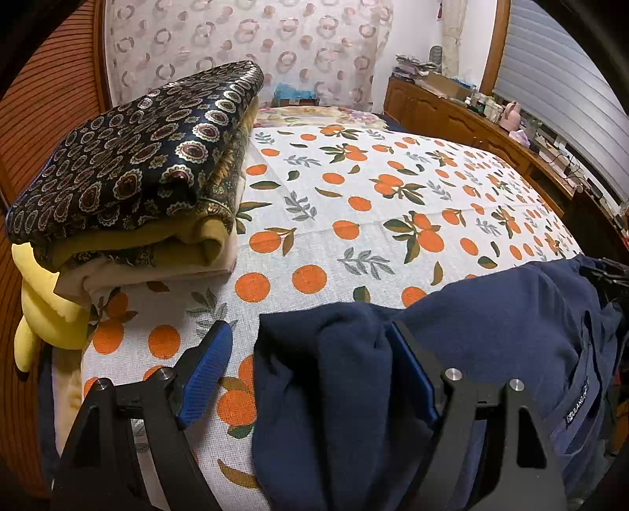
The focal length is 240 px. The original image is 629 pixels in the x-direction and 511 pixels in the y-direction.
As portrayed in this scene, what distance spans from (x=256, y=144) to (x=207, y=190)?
16.7 centimetres

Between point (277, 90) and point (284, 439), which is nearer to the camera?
point (284, 439)

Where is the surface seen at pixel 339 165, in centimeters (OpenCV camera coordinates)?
(2.9, -9.7, 22.4)

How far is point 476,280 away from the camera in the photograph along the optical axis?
0.471ft

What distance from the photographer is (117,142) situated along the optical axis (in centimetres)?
9.7

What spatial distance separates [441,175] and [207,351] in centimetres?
29.2

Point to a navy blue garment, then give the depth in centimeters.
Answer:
(491,338), 11.3 centimeters

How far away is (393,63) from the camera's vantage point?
1.427m

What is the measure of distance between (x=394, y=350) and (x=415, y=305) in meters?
0.042

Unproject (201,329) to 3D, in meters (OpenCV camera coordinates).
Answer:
(-0.056, 0.033, 0.114)

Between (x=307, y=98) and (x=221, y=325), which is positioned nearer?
(x=221, y=325)

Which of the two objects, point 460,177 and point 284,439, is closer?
point 284,439

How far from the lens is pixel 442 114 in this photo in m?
1.239

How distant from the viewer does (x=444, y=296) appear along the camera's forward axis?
13.0cm

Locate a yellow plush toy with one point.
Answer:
(43,310)

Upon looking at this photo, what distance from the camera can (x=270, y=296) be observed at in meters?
0.131

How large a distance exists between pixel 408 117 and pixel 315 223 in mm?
1957

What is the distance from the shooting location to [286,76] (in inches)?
56.22

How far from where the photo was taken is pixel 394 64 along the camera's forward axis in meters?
1.434
